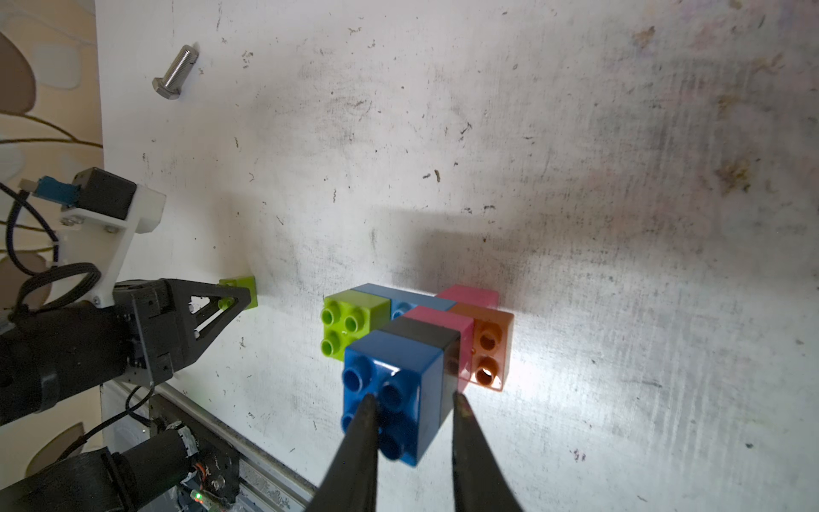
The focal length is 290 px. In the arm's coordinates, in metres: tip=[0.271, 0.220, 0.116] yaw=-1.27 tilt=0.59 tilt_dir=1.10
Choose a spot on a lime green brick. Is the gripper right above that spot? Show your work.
Lime green brick: at (356, 312)
Where the gripper would land: (418, 413)
Offset right in the picture ≈ -0.062 m
Offset up in the picture ≈ 0.014 m
Picture right, in the arm's axes = (cos(yaw), sin(yaw)) = (cos(-1.27), sin(-1.27)) = (0.296, -0.955)
Picture up, in the arm's axes = (-sin(yaw), cos(yaw)) = (0.955, 0.296)
Move = offset right × picture right + offset up × picture up = -0.062 × (0.296, -0.955) + 0.014 × (0.955, 0.296) = (-0.005, 0.063) m
Goal = tip + move = (0.271, 0.220) + (-0.005, 0.063) = (0.266, 0.283) m
Length of the move = √((-0.005)² + 0.063²) = 0.063 m
Lined up (within 0.02 m)? 0.063 ≥ 0.02, so no
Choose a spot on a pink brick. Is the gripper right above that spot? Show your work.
Pink brick: at (482, 297)
Where the gripper would land: (418, 413)
Offset right in the picture ≈ -0.002 m
Offset up in the picture ≈ 0.018 m
Picture right, in the arm's axes = (cos(yaw), sin(yaw)) = (cos(-1.27), sin(-1.27)) = (0.296, -0.955)
Picture up, in the arm's axes = (-sin(yaw), cos(yaw)) = (0.955, 0.296)
Move = offset right × picture right + offset up × picture up = -0.002 × (0.296, -0.955) + 0.018 × (0.955, 0.296) = (0.017, 0.007) m
Goal = tip + move = (0.271, 0.220) + (0.017, 0.007) = (0.288, 0.227) m
Length of the move = √(0.017² + 0.007²) = 0.018 m
Lined up (within 0.02 m)? 0.018 < 0.02, so yes
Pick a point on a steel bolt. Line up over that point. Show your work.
Steel bolt: at (169, 84)
Where the gripper would land: (418, 413)
Offset right in the picture ≈ -0.374 m
Offset up in the picture ≈ 0.215 m
Picture right, in the arm's axes = (cos(yaw), sin(yaw)) = (cos(-1.27), sin(-1.27)) = (0.296, -0.955)
Picture up, in the arm's axes = (-sin(yaw), cos(yaw)) = (0.955, 0.296)
Move = offset right × picture right + offset up × picture up = -0.374 × (0.296, -0.955) + 0.215 × (0.955, 0.296) = (0.095, 0.421) m
Goal = tip + move = (0.271, 0.220) + (0.095, 0.421) = (0.366, 0.641) m
Length of the move = √(0.095² + 0.421²) = 0.432 m
Lined up already (within 0.02 m)? 0.432 ≥ 0.02, so no
